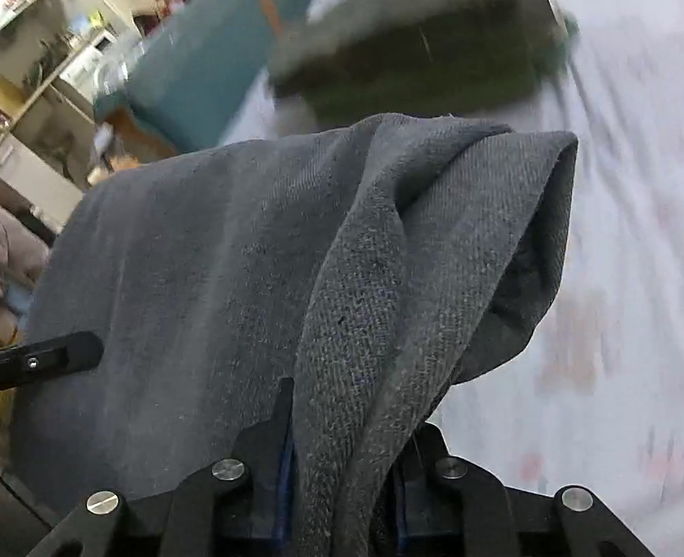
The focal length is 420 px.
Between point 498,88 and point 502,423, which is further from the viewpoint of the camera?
point 498,88

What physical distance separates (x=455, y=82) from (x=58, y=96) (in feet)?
8.978

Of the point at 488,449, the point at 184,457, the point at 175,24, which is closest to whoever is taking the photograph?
the point at 184,457

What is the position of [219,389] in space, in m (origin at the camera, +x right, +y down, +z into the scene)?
(-0.036, 0.033, 0.118)

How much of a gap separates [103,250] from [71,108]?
281.2 centimetres

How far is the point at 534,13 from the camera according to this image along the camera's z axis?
11.28 inches

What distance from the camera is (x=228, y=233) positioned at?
5.26 inches

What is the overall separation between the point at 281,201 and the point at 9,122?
8.884 ft

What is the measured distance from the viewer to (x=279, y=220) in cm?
12.4

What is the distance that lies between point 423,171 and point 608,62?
39.2 centimetres

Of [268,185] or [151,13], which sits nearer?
[268,185]

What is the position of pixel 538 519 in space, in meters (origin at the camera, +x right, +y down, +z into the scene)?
(0.037, 0.045, 0.063)

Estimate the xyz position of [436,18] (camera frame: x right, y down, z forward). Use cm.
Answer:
(8.3, -22.7, 31.0)

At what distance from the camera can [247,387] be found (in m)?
0.114

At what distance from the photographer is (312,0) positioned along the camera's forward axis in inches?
33.97

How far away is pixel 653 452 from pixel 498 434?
104 millimetres

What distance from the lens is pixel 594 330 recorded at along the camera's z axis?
0.242 metres

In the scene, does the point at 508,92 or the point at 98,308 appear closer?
the point at 98,308

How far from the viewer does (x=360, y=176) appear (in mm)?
121

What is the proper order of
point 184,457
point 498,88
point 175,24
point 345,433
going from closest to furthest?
1. point 345,433
2. point 184,457
3. point 498,88
4. point 175,24

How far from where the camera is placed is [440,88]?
14.47 inches

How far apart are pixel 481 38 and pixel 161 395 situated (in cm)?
36.3

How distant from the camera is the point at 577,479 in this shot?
0.199m
